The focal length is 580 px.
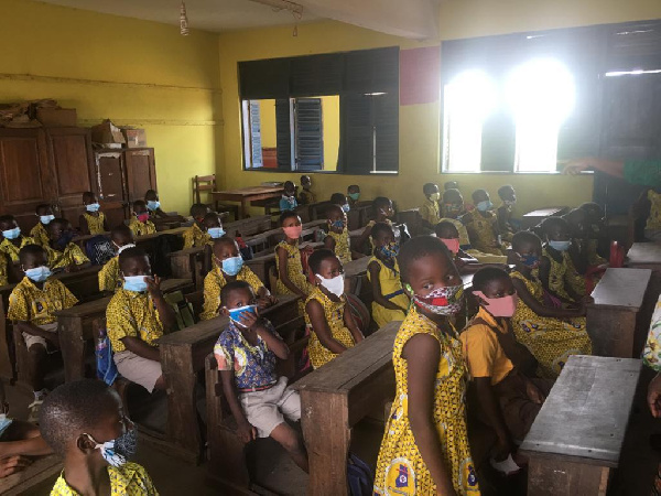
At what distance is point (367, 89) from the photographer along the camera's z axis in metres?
10.3

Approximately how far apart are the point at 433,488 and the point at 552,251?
118 inches

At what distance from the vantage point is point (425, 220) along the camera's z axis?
8094mm

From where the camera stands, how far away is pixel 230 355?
285cm

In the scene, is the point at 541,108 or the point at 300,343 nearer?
the point at 300,343

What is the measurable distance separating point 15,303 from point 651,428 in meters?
4.21

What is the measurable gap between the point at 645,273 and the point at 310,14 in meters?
7.39

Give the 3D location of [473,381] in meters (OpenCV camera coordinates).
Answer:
(0.65, 0.61, 2.68)

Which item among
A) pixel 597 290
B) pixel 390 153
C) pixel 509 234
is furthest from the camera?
pixel 390 153

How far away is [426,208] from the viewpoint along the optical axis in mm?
8242

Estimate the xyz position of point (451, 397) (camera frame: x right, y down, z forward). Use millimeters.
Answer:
(387, 479, 1875)

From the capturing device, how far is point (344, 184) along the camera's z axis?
10.8 metres

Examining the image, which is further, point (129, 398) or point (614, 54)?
point (614, 54)

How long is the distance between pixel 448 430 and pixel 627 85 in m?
7.94

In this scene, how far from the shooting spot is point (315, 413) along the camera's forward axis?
2.40 meters

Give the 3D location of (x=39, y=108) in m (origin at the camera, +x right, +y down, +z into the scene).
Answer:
(-4.03, -1.93, 8.09)

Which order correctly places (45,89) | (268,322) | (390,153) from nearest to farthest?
(268,322) → (45,89) → (390,153)

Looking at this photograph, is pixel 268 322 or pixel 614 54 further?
pixel 614 54

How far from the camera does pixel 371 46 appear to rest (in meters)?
10.0

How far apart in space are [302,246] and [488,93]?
17.7 ft

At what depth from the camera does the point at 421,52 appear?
9602 millimetres

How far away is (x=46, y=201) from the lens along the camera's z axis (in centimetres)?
822

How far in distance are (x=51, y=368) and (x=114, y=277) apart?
32.4 inches
